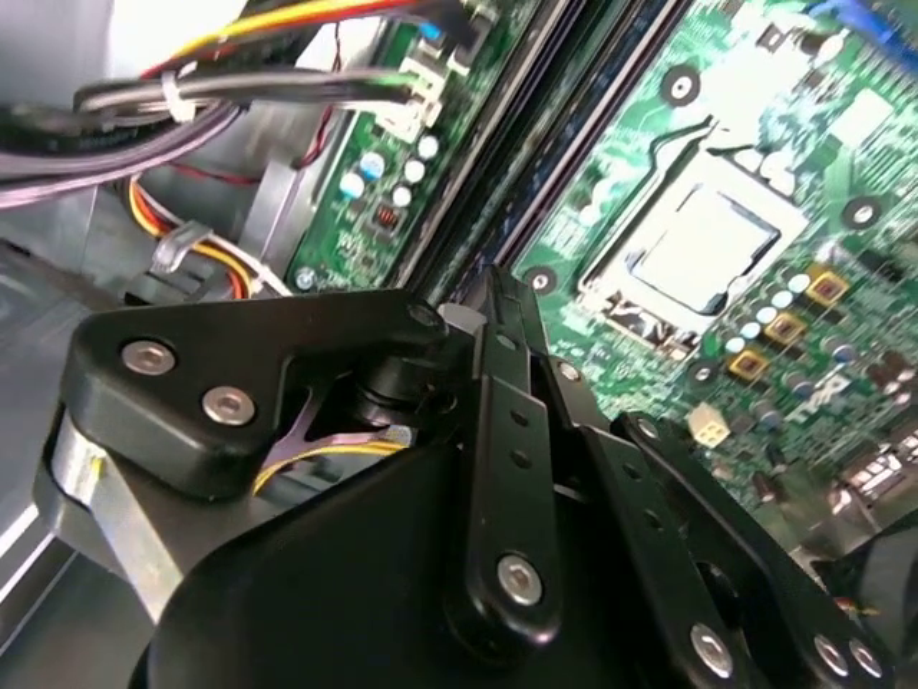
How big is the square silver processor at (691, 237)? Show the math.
True span ≈ 5.5 cm
Endpoints: (636, 306), (745, 171)
Span in the image = sqrt((745 - 636)^2 + (306 - 171)^2) = 174 px
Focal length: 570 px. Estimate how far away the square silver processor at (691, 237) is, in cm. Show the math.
Distance from the camera = focal length * true span / span in the image = 570 * 5.5 / 174 = 18.0 cm
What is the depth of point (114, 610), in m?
0.20
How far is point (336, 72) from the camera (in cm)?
13.3
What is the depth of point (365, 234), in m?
0.20
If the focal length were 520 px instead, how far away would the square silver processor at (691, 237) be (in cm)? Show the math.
Distance from the camera = focal length * true span / span in the image = 520 * 5.5 / 174 = 16.4 cm
